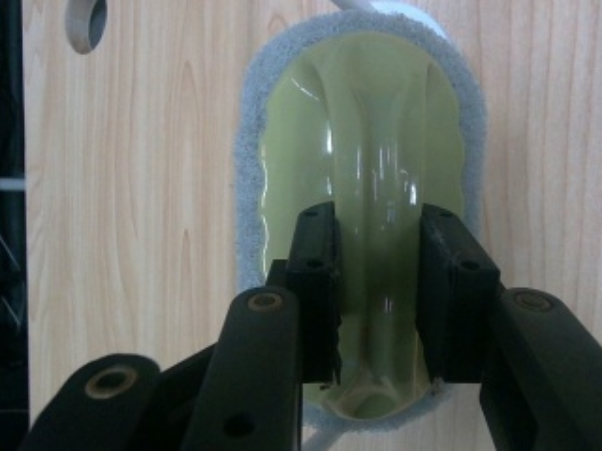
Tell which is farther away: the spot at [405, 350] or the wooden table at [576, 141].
The wooden table at [576, 141], by depth.

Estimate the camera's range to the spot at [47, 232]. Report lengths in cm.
The depth is 33.9 cm.

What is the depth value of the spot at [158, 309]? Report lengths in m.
About 0.271 m from the camera.

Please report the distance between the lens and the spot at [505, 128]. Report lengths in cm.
The depth is 15.1 cm.

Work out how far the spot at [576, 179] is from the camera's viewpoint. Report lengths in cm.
Around 13.8 cm.

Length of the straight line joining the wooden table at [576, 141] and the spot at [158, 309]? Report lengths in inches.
It's about 9.7 in.

